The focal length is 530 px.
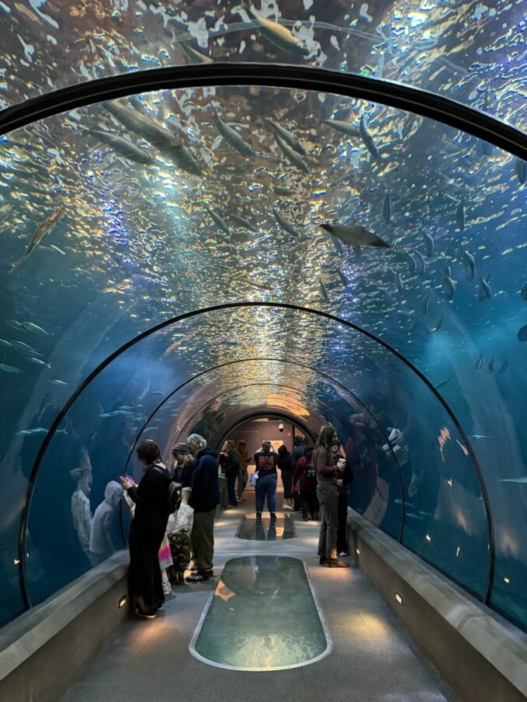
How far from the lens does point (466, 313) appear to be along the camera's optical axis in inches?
207

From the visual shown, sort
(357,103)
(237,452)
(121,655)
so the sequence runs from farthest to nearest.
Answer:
1. (237,452)
2. (121,655)
3. (357,103)

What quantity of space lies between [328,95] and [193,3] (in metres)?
1.02

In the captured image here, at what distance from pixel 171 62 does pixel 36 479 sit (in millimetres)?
4043

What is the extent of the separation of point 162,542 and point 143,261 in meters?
3.36

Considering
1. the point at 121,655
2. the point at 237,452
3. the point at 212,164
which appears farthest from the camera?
the point at 237,452

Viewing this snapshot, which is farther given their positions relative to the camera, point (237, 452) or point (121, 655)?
point (237, 452)

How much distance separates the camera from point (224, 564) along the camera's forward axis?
8.64 m

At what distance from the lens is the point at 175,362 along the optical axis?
30.0ft

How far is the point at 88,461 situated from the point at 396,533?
4.71m

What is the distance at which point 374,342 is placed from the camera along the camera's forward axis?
7.29m

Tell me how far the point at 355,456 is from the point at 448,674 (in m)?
7.95

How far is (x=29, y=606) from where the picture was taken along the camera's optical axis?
4614 millimetres

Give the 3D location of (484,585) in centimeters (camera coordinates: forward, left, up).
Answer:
(491, -207, -220)

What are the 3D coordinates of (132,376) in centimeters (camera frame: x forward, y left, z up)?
(773, 191, -38)

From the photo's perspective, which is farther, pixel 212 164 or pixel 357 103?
pixel 212 164

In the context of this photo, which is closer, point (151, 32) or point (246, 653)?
point (151, 32)

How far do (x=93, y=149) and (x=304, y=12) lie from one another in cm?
175

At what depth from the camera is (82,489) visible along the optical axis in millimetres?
6546

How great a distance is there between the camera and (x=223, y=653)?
4.87m

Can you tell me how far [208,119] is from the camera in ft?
11.3

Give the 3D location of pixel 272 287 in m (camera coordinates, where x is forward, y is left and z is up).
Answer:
(6.54, -0.12, 0.78)

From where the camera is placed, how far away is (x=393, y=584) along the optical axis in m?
5.99
